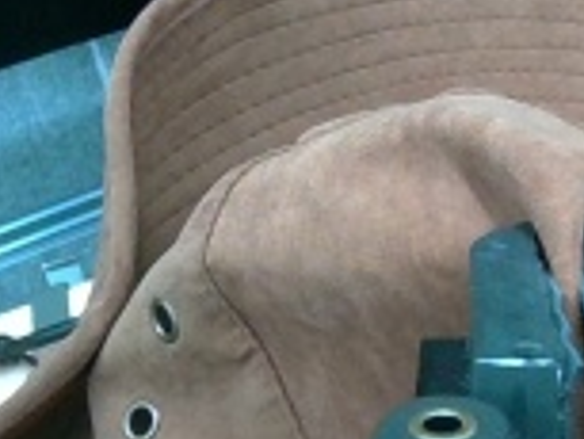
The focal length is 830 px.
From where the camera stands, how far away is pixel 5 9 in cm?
141.0

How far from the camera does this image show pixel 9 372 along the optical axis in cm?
36.4

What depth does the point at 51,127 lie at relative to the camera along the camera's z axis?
1.502m

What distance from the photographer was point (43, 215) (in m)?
1.386

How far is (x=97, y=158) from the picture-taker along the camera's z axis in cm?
143.7

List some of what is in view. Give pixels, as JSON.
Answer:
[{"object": "eyelets", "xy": [143, 421]}]
